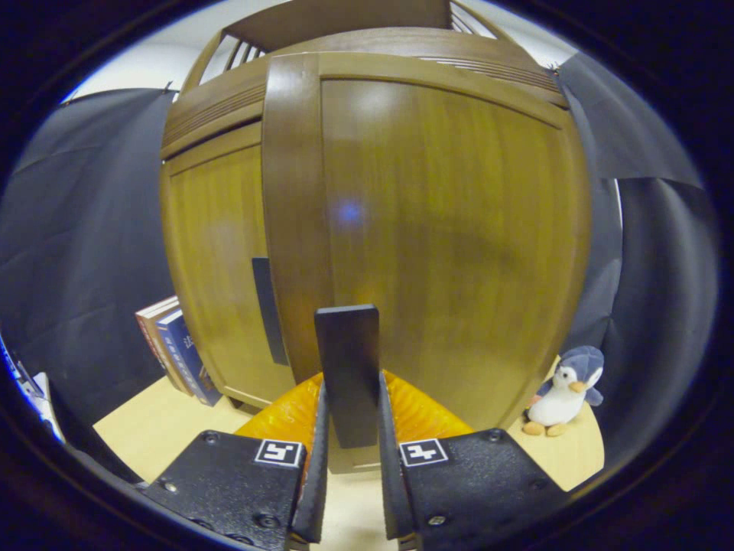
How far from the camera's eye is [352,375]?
0.119m

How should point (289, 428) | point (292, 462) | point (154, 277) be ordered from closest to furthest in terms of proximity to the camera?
point (292, 462) < point (289, 428) < point (154, 277)

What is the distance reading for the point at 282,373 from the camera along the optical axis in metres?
0.322

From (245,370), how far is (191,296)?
16.6 cm

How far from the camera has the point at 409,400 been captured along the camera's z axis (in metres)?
0.101

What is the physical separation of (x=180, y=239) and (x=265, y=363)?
25.1 centimetres

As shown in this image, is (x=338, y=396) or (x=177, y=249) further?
(x=177, y=249)

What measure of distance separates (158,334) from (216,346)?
194 mm

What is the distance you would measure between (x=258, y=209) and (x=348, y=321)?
0.656 ft

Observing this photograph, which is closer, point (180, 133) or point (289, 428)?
point (289, 428)

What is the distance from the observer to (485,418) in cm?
26.6

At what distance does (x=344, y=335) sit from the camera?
0.115 metres

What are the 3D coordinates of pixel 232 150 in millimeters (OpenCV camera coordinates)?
(-158, -172, 222)

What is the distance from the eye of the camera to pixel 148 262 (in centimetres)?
50.2

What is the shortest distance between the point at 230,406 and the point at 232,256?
0.455 meters

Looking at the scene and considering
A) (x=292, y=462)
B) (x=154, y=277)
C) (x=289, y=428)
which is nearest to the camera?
(x=292, y=462)

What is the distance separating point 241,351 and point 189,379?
254 mm

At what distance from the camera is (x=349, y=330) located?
0.115 metres

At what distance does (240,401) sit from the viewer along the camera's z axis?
448 millimetres

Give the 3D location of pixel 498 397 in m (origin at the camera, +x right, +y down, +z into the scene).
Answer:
(0.178, 0.179, 0.249)

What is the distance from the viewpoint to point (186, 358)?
38.1 centimetres

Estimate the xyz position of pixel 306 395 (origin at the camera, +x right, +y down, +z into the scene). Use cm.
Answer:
(-3.0, 6.9, 10.7)

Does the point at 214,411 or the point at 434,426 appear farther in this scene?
the point at 214,411
